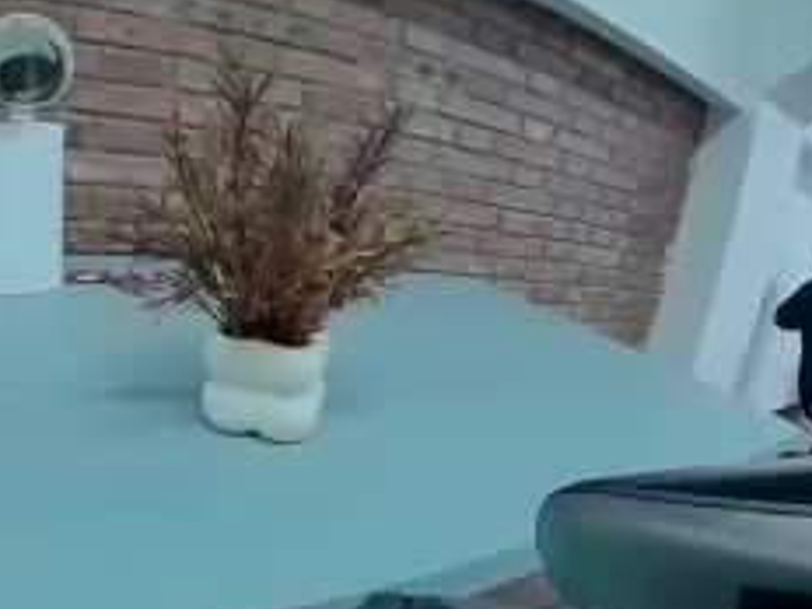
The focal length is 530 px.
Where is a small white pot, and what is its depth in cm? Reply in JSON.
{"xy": [264, 386], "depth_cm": 36.9}
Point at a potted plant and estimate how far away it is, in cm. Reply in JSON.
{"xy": [271, 232], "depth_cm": 30.7}
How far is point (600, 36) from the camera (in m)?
1.183
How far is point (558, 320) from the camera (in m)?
0.951
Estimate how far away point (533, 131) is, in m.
1.185
